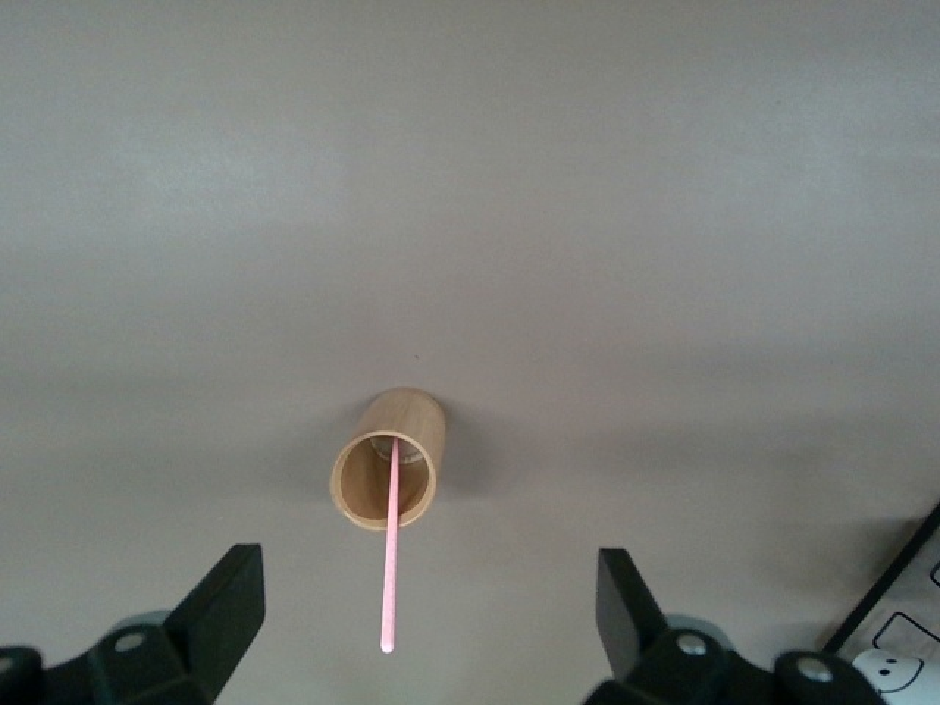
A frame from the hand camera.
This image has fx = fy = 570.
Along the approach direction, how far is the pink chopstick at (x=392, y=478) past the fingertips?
0.292 m
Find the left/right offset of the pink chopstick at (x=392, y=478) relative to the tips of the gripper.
Left 0.052 m
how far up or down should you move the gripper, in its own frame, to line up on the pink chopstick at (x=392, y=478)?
Down 0.075 m
